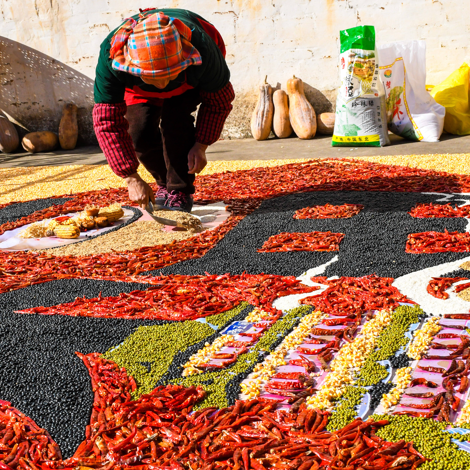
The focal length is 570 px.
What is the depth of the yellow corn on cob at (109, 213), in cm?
355.1
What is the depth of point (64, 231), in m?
3.268
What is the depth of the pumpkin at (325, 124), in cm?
741.0
